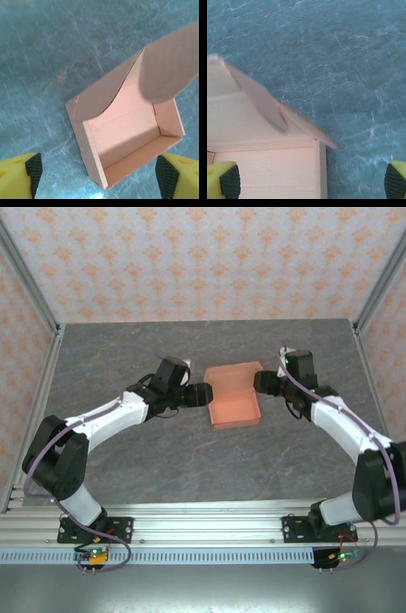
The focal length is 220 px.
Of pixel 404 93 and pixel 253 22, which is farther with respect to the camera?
pixel 253 22

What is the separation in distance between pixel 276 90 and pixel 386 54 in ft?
0.48

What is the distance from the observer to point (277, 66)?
29.4cm

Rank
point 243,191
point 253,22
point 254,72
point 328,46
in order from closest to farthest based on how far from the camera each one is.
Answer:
point 243,191 → point 328,46 → point 254,72 → point 253,22

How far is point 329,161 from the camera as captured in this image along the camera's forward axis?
9.24 inches

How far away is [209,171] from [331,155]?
17.0 centimetres

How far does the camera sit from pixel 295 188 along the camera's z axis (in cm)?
23.6

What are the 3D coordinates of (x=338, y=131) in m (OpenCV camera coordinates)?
(0.036, 0.036, 0.242)

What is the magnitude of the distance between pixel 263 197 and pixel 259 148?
5.4 centimetres

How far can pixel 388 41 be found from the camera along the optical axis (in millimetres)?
257

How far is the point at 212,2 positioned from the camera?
0.38m

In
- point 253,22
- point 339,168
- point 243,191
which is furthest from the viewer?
point 253,22

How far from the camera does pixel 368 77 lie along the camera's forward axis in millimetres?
250

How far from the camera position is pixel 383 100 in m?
0.24

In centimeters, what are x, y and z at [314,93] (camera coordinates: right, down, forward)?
(1.0, -0.7, 26.5)

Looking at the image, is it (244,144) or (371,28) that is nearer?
(244,144)

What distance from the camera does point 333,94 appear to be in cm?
25.7

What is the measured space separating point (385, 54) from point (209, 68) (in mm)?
213

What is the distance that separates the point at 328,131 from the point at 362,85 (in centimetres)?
6.6

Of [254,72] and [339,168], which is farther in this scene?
[254,72]

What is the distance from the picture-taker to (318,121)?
25.3 centimetres

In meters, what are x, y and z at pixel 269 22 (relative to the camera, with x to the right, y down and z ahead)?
(-0.057, -0.118, 0.324)

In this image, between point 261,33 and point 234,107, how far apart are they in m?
0.21
